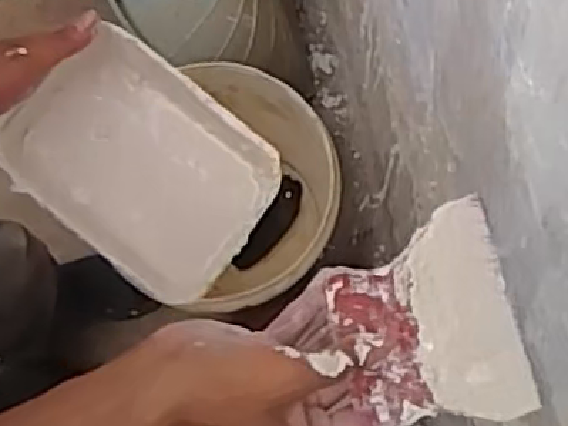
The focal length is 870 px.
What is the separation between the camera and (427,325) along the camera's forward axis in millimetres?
461

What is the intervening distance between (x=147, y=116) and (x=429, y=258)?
0.238m

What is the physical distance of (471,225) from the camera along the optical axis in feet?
1.566

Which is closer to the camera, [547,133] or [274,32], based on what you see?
[547,133]

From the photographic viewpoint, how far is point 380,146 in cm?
143.6

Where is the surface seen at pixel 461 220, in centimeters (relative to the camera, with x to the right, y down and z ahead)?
(9.8, 0.4, 47.6)

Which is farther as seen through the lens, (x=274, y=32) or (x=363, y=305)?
(x=274, y=32)

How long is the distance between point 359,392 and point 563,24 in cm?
23.5

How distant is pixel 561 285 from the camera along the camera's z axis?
595mm

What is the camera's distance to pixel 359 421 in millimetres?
448

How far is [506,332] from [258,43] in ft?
2.965

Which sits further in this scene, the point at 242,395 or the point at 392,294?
the point at 392,294

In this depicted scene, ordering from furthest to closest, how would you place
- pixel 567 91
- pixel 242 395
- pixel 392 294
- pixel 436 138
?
pixel 436 138
pixel 567 91
pixel 392 294
pixel 242 395

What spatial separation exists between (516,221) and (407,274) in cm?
22.7

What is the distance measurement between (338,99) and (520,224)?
885mm

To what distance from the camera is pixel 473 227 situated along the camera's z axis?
477 mm

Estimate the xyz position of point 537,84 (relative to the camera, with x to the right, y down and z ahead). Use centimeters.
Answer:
(16.2, -8.2, 55.3)

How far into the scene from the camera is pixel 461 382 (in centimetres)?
46.3

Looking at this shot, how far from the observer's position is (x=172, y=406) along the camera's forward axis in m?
0.415

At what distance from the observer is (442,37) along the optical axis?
0.773 meters

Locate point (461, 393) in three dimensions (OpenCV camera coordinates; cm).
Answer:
(9.5, 9.7, 46.3)

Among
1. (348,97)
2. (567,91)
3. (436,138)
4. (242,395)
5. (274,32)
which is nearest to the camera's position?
(242,395)

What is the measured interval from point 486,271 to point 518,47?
6.88 inches
